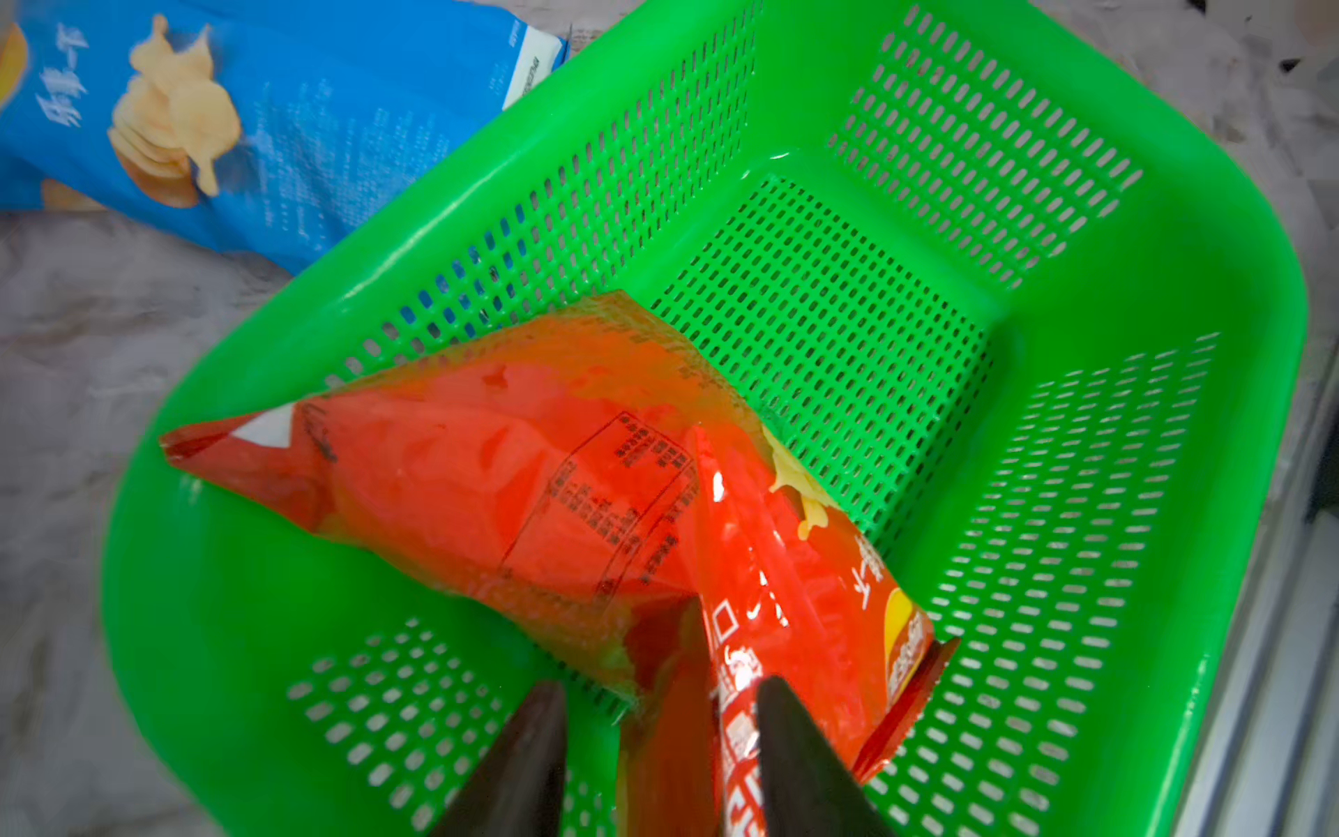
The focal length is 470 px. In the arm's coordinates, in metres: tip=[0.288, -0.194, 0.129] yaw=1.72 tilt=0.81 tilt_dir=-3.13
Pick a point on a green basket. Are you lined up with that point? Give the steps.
Green basket: pixel (964, 257)
Spot straight below the gripper: (654, 691)
Gap right in the picture ≈ 0.187 m
Gap up in the picture ≈ 0.191 m
Picture right, in the arm's axes = (cos(yaw), sin(yaw)) = (cos(1.72), sin(1.72)) = (-0.149, 0.989)
Picture up, in the arm's axes = (-sin(yaw), cos(yaw)) = (-0.989, -0.149)
Move = gap right * picture right + gap up * picture up = 0.187 * (-0.149, 0.989) + 0.191 * (-0.989, -0.149) = (-0.217, 0.156) m
Target = tip + move = (0.288, -0.194) + (-0.217, 0.156) = (0.071, -0.038) m
Distance to move = sqrt((-0.217)^2 + 0.156^2) = 0.267 m
Lined up (within 0.02 m)? 0.267 >= 0.02, so no
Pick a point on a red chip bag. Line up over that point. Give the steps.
Red chip bag: pixel (555, 466)
Spot straight below the gripper: (654, 691)
Gap right in the picture ≈ -0.024 m
Gap up in the picture ≈ 0.046 m
Picture right, in the arm's axes = (cos(yaw), sin(yaw)) = (cos(1.72), sin(1.72)) = (-0.149, 0.989)
Picture up, in the arm's axes = (-sin(yaw), cos(yaw)) = (-0.989, -0.149)
Move = gap right * picture right + gap up * picture up = -0.024 * (-0.149, 0.989) + 0.046 * (-0.989, -0.149) = (-0.042, -0.031) m
Target = tip + move = (0.288, -0.194) + (-0.042, -0.031) = (0.246, -0.225) m
Distance to move = sqrt((-0.042)^2 + (-0.031)^2) = 0.052 m
Lined up already (within 0.02 m)? 0.052 >= 0.02, so no
